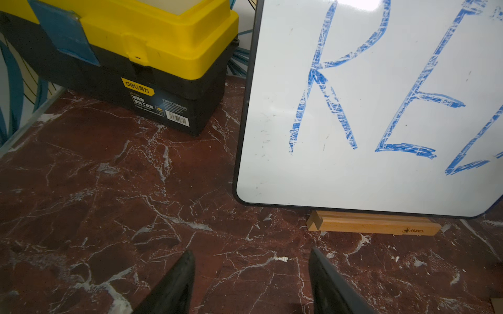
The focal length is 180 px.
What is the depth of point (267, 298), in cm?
22.5
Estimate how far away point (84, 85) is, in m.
0.32
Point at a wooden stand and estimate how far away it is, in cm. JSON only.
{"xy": [323, 220], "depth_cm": 23.1}
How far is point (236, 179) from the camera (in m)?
0.21
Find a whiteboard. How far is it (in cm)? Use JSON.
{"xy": [372, 127], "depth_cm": 19.6}
